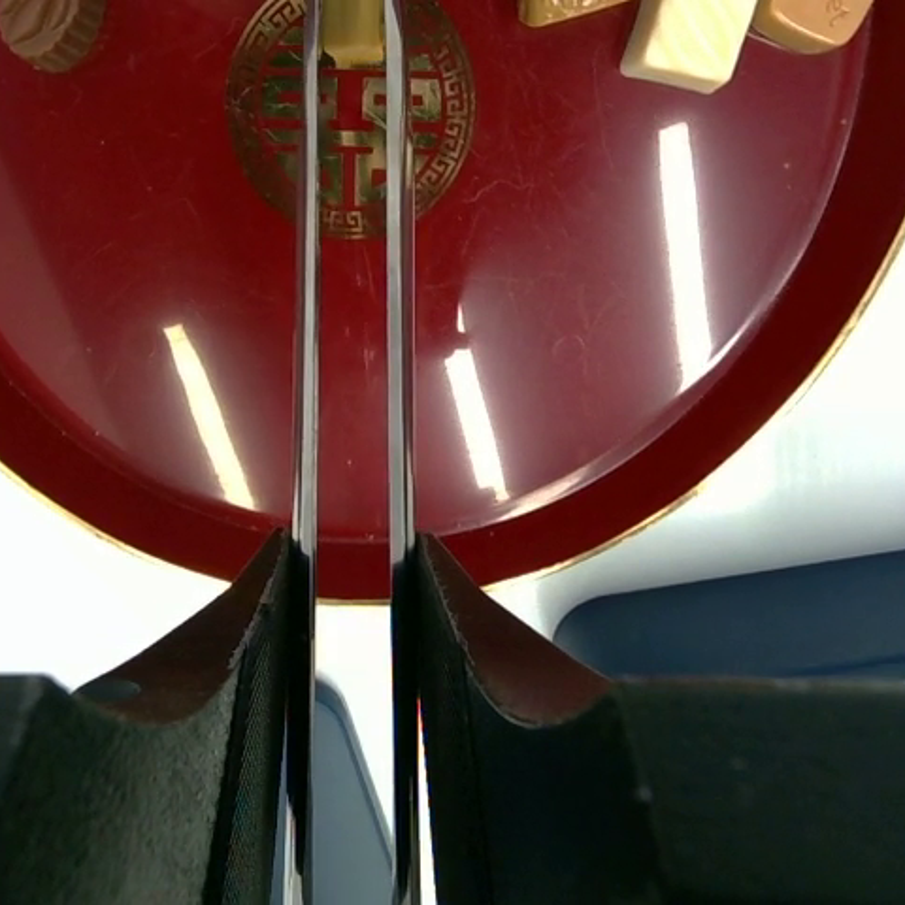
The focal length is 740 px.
### A pointer held at the cream square near <685, 38> should indicate the tan chocolate near <353, 27>. Which way in the image does it aim horizontally, left or right?
Left.

### Which side of the cream square near <685, 38>, left or right, should a spoon go if it must sit between the cream square near <685, 38> and the tan chocolate near <353, 27> in the picture?
Left.

